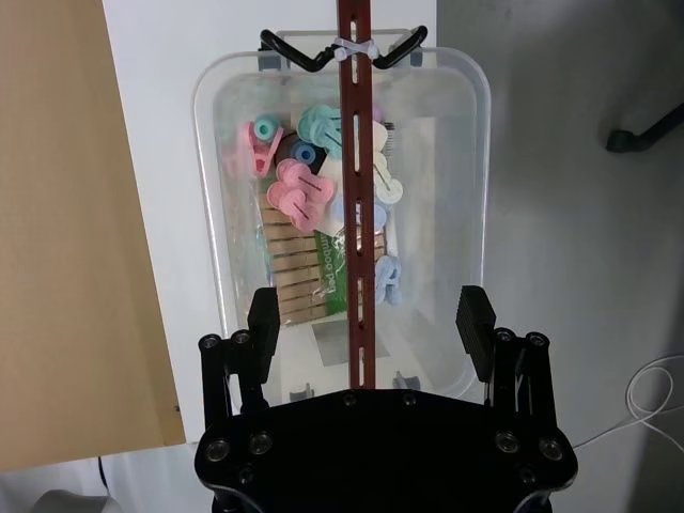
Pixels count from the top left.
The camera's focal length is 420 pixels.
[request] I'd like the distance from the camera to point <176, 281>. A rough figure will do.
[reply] 18 in
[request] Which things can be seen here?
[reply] There's a clear plastic bin, pink, teal, cream and blue clips, wooden pegs, a reddish-brown slotted bar, a black gripper, a brown panel and a white cable.
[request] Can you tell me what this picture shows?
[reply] A black two-fingered gripper is held above a clear plastic bin containing pastel clips and a pack of wooden pegs, with a reddish-brown slotted bar crossing over the bin.
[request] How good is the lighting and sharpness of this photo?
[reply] The lighting is fairly even but a bit dull, and the image is somewhat soft, though the main objects are easy to make out.
